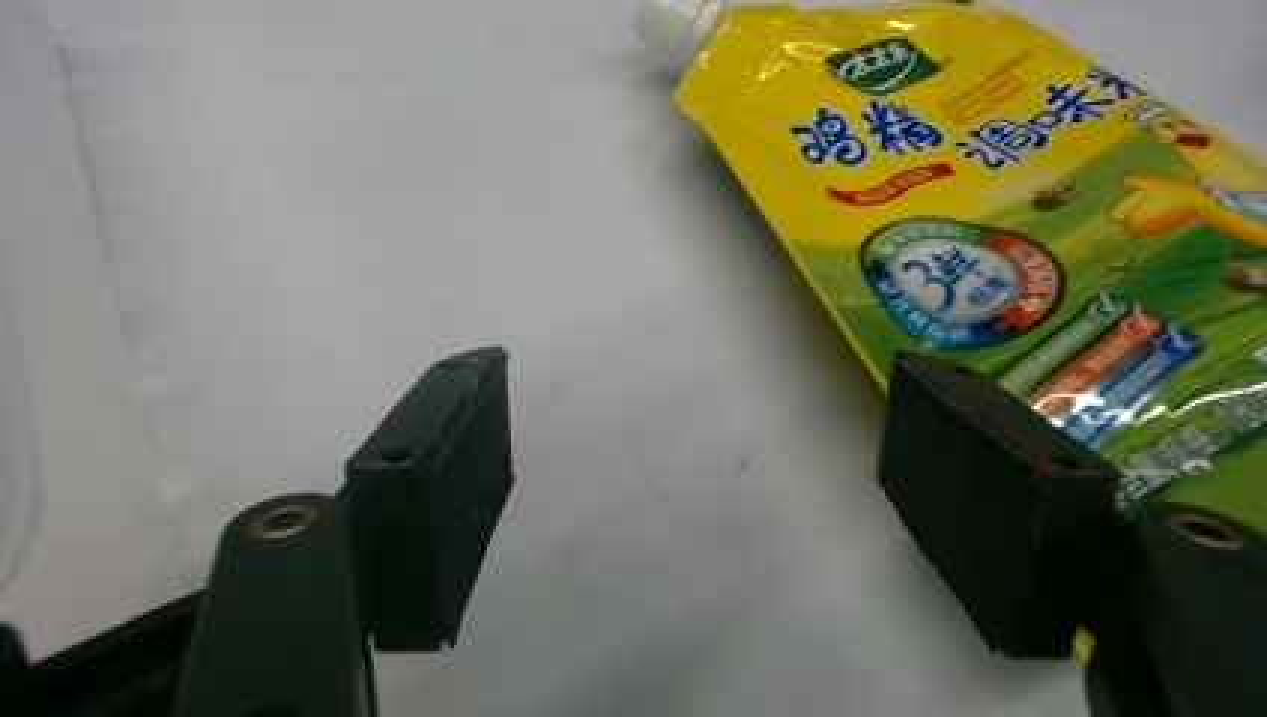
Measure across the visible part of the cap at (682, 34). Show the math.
Actual size ≈ 2.2 cm
Edge pixels: (637, 34), (712, 34)
Size in pixels = 712 − 637 = 75 px
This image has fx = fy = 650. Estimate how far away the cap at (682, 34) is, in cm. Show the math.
Depth = focal length × actual size ÷ size in pixels = 650 × 2.2 ÷ 75 = 19.1 cm
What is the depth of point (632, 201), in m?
0.169
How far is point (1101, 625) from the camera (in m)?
0.065
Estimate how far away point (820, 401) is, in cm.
14.0
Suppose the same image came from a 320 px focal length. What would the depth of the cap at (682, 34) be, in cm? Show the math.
Depth = focal length × actual size ÷ size in pixels = 320 × 2.2 ÷ 75 = 9.4 cm
